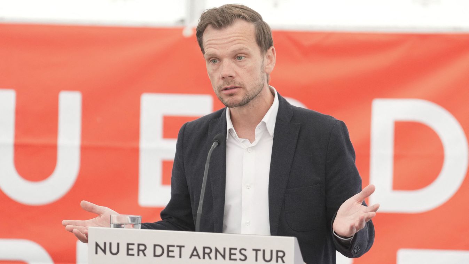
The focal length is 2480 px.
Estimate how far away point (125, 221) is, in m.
5.08
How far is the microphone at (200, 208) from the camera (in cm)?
517.4
